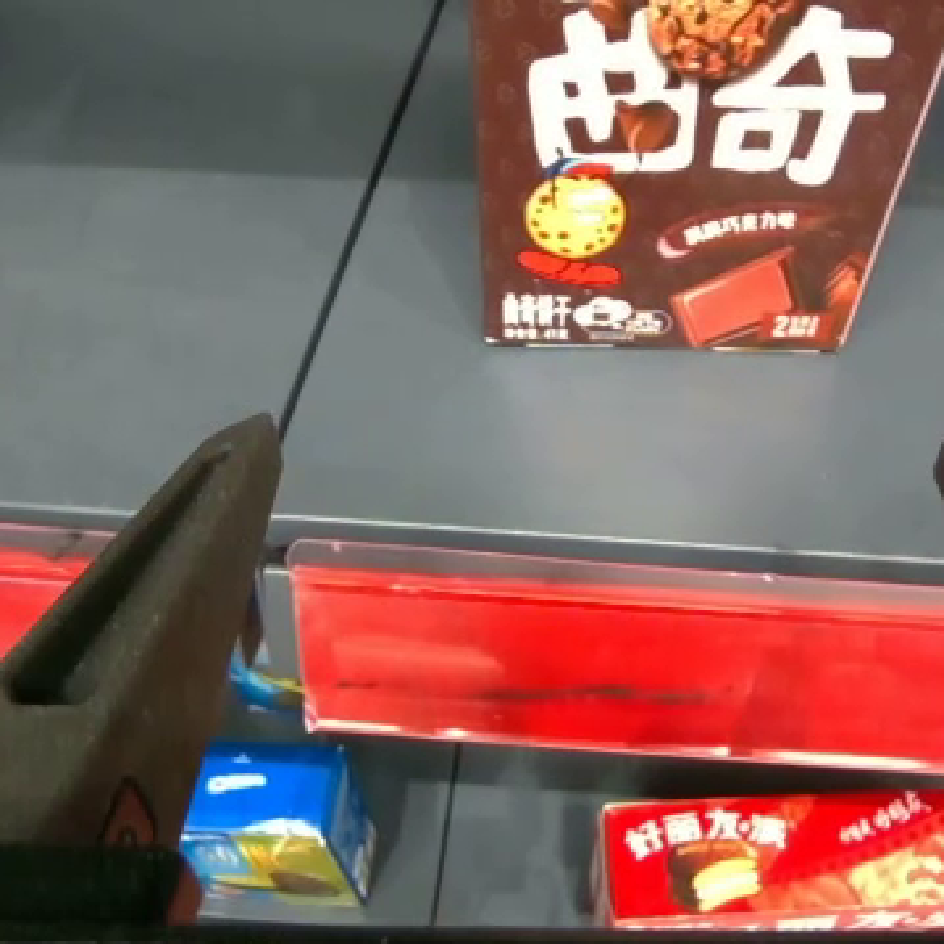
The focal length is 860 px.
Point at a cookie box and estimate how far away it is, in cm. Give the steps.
Position in the image: (690, 172)
Edges: (479, 176), (905, 176)
Size in the image = 905 − 479 = 426 px
Actual size ≈ 8.8 cm
Distance from the camera = focal length × actual size / size in the image = 860 × 8.8 / 426 = 17.8 cm
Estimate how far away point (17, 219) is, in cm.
25.0
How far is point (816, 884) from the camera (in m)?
0.418
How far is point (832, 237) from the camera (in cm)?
18.9
